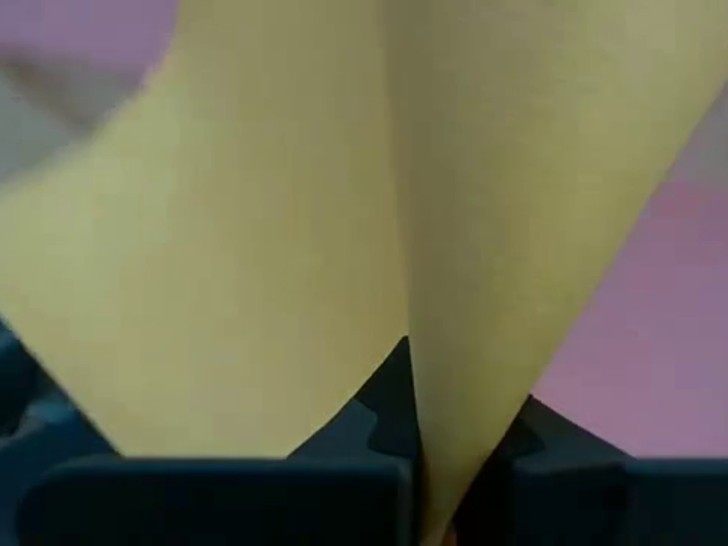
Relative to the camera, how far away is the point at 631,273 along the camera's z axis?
24.2 centimetres

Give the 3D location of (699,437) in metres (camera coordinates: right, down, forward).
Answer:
(0.191, 0.094, 0.268)

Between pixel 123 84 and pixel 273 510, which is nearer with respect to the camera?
pixel 273 510

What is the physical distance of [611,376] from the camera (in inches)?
10.49

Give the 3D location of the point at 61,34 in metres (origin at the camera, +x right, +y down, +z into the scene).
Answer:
(-0.161, -0.127, 0.267)

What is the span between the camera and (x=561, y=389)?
0.910ft

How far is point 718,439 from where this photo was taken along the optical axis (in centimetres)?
26.6

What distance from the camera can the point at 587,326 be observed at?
258 millimetres

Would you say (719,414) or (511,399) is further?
(719,414)

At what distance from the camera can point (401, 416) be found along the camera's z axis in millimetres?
68

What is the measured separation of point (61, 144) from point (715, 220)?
354 mm

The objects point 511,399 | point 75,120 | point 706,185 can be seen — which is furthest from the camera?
point 75,120

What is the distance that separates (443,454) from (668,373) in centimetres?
24.5

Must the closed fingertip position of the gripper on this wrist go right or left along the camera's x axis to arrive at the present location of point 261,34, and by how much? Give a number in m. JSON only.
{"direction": "left", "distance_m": 0.064}

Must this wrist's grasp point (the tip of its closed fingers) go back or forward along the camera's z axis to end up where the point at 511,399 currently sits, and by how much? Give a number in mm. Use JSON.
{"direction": "back", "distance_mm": 37}

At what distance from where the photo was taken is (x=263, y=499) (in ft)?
0.11

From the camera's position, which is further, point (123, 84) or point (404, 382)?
point (123, 84)

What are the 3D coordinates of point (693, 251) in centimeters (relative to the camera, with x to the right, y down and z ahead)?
(16.1, -1.1, 23.0)

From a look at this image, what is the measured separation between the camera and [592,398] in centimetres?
27.5

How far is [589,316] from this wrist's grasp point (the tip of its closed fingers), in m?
0.18

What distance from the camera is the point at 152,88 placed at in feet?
0.86

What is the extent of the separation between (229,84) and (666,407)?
29.1cm

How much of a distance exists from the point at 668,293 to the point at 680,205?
0.151 feet

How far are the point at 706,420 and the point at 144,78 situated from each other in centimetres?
36.0

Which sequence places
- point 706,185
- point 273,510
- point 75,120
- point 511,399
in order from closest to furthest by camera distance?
point 273,510 < point 511,399 < point 706,185 < point 75,120

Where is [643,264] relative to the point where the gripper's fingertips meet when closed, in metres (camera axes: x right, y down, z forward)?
(0.124, -0.023, 0.130)

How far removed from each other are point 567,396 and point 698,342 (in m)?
0.07
